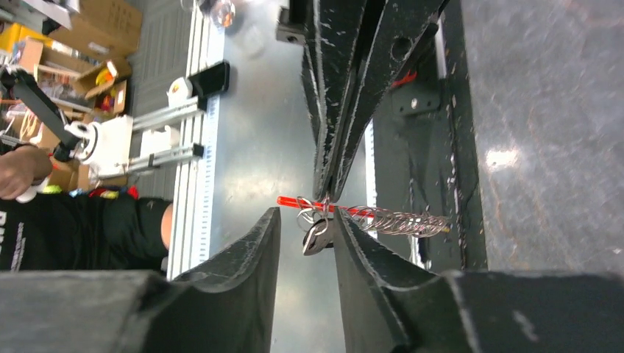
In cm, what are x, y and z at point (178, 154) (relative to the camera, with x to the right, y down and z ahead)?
(-29.4, -5.0, 70.4)

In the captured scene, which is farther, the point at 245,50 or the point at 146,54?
the point at 146,54

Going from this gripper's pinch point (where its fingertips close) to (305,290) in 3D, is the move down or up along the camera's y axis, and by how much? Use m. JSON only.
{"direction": "down", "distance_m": 0.168}

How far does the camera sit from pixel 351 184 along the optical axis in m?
0.509

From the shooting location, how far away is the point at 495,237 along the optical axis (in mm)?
398

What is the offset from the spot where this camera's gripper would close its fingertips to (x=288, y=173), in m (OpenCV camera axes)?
(-0.038, -0.023, 0.426)

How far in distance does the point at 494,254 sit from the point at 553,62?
257 mm

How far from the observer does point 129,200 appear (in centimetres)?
87.1

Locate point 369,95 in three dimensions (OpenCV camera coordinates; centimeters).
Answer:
(2.5, -3.4, 13.3)

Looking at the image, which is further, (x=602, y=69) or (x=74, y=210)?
(x=74, y=210)

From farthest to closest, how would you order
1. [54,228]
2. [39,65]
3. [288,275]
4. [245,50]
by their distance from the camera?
[39,65], [54,228], [245,50], [288,275]

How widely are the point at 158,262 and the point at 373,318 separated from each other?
3.043 ft

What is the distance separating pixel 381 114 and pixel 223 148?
1.135 ft

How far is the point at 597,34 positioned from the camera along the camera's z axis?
38.4cm

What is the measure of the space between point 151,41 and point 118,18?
32.6cm

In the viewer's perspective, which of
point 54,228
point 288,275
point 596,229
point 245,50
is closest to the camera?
point 596,229

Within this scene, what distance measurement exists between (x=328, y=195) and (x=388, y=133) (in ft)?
1.169

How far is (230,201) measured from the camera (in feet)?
2.080

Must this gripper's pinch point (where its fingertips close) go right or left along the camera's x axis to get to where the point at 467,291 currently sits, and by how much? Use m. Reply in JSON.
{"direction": "right", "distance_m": 0.019}

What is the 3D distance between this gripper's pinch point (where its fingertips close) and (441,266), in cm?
34.1

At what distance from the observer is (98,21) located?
229.7 centimetres

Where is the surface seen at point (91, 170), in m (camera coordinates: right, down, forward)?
(-0.567, -0.018, 0.813)

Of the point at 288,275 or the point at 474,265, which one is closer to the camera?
the point at 474,265

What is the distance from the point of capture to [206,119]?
715 millimetres

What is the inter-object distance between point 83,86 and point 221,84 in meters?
2.508

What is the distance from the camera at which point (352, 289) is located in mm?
91

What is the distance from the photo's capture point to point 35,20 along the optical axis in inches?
100.74
